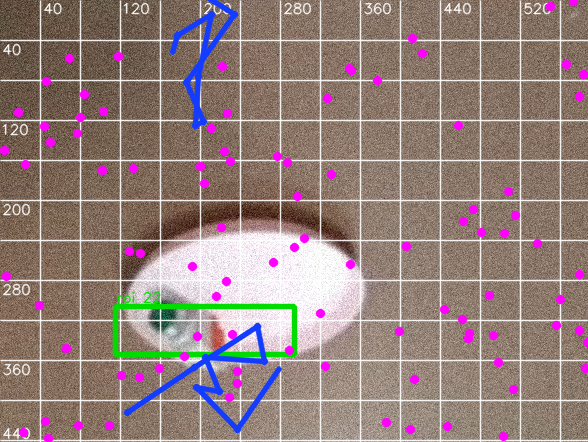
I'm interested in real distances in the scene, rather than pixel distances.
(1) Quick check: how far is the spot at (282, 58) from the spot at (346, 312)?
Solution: about 0.258 m
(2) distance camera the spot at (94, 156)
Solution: about 0.559 m
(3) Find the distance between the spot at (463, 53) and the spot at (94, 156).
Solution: about 0.233 m
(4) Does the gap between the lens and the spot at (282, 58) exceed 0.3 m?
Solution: yes
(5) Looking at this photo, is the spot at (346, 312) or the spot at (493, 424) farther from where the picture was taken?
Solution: the spot at (493, 424)
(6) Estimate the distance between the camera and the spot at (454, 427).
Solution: about 0.940 m
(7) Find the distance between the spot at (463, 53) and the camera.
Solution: about 0.530 m
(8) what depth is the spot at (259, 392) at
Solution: about 0.839 m
